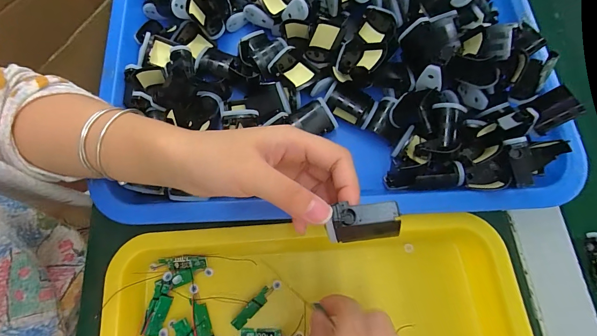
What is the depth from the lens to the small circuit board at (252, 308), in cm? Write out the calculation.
Edge pixels: (272, 286), (234, 327)
Physical size across the line of sight: about 4.9 cm
Size in pixels = sqrt((272 - 234)^2 + (327 - 286)^2) = 56 px
Focal length: about 320 px
Distance = focal length * physical size / size in pixels = 320 * 4.9 / 56 = 28.0 cm
